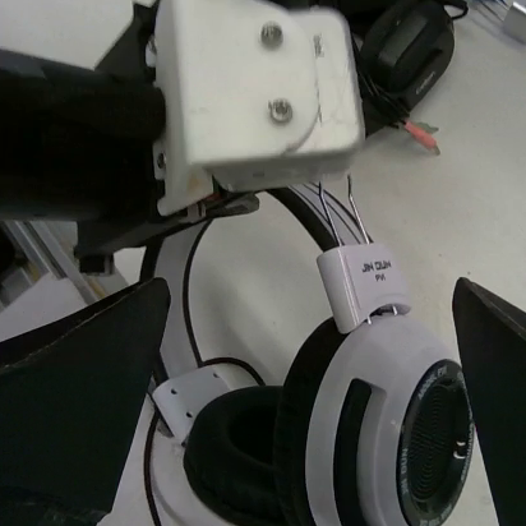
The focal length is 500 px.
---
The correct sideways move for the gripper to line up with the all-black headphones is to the right.
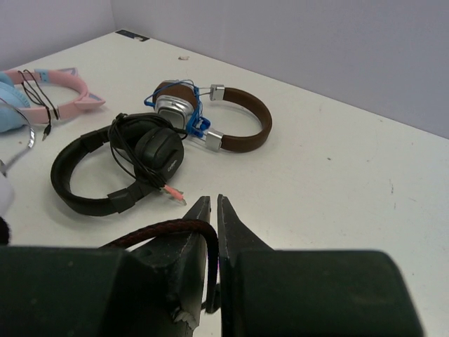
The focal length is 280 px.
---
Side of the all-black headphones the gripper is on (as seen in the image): right
